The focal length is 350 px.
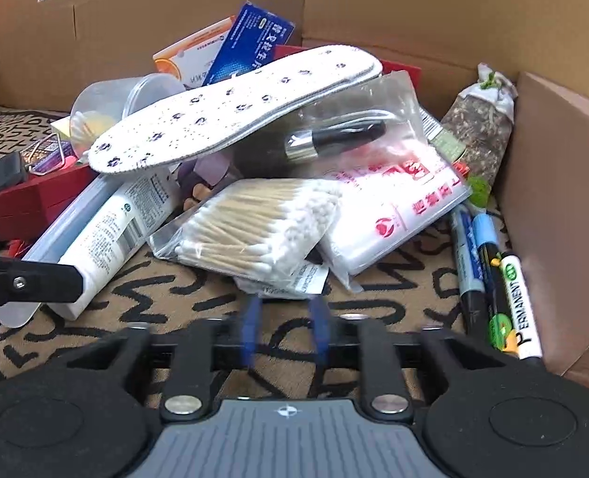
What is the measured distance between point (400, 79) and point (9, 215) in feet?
0.865

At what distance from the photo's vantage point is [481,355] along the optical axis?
73 mm

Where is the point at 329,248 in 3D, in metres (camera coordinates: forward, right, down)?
(0.198, 0.020, 0.006)

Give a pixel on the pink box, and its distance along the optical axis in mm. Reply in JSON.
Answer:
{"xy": [584, 219], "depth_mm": 138}

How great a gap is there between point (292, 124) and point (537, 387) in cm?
21.0

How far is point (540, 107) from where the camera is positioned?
0.210 metres

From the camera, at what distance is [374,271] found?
210 millimetres

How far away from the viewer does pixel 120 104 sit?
9.48 inches

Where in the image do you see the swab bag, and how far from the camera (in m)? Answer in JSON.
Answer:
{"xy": [254, 233], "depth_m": 0.177}

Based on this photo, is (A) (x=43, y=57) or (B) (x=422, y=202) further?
(A) (x=43, y=57)

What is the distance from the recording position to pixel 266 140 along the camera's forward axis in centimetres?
23.0

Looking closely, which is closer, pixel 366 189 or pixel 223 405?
pixel 223 405

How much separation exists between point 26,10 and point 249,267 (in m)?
0.606

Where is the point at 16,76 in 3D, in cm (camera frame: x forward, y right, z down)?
(44.4, -51.5, -29.3)

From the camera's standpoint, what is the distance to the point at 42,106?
464 mm

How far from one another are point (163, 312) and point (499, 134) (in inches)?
11.28

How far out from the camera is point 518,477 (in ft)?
0.112

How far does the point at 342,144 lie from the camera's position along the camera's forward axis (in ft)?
0.705

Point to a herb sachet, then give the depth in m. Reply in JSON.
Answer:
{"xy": [480, 125], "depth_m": 0.255}

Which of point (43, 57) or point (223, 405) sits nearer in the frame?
point (223, 405)
